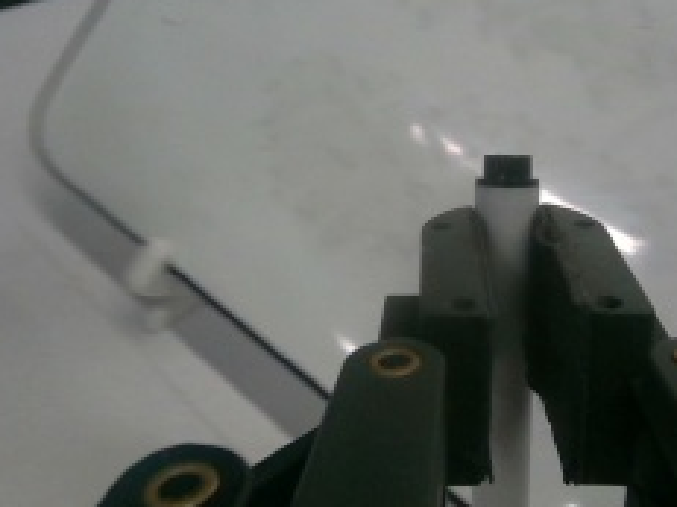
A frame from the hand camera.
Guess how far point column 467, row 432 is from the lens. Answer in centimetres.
~7.4 cm
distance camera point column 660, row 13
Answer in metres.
~0.180 m
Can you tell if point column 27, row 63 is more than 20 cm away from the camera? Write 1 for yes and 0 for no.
1
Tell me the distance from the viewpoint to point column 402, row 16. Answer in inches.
~8.9 in
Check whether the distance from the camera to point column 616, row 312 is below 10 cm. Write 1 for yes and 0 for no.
1
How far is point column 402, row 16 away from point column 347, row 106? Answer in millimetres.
~39 mm
